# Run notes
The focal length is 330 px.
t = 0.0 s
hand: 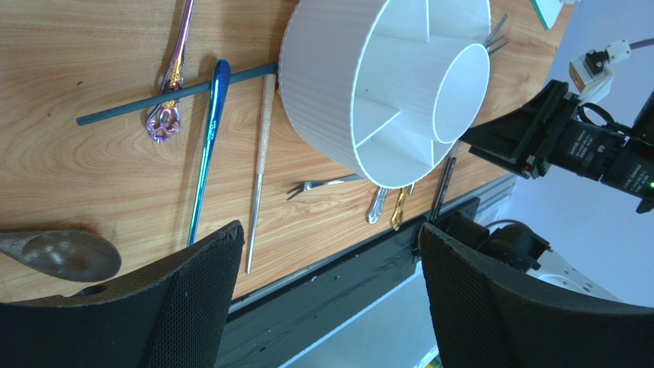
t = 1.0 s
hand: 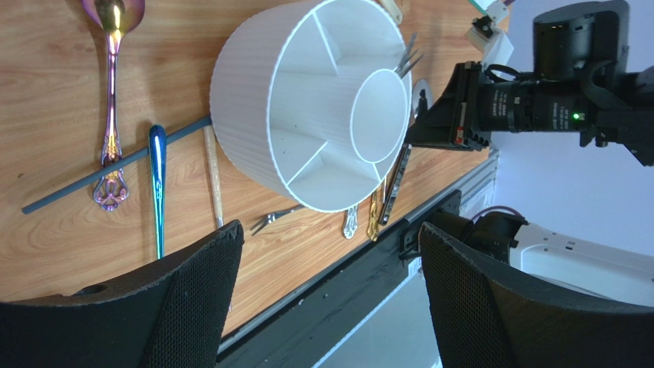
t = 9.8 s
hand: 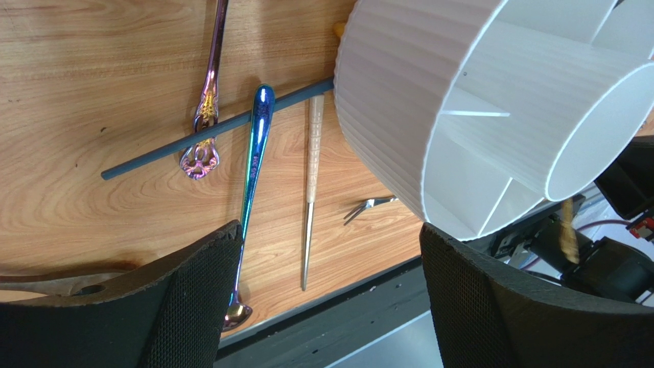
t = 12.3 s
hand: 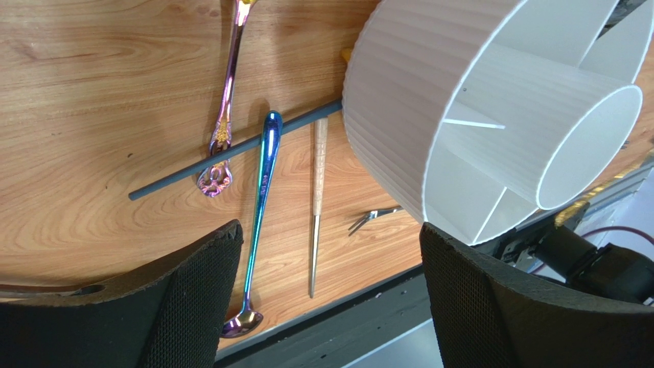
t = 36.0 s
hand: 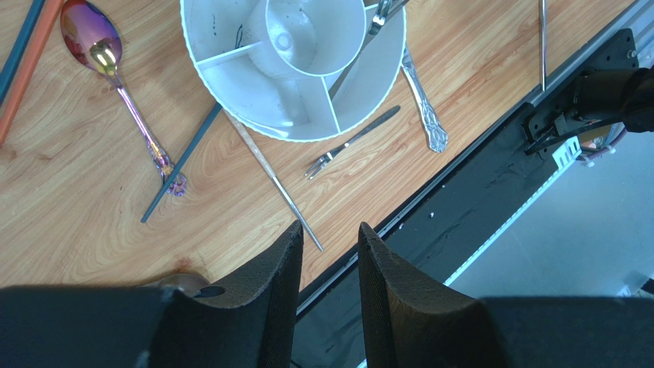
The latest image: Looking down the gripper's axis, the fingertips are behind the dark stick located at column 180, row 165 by 118mm.
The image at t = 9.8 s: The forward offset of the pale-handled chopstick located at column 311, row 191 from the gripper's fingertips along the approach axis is 66mm.
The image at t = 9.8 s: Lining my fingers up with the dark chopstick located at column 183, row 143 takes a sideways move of 73mm left.
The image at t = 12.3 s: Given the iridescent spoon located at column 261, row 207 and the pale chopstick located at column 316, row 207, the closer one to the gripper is the iridescent spoon.
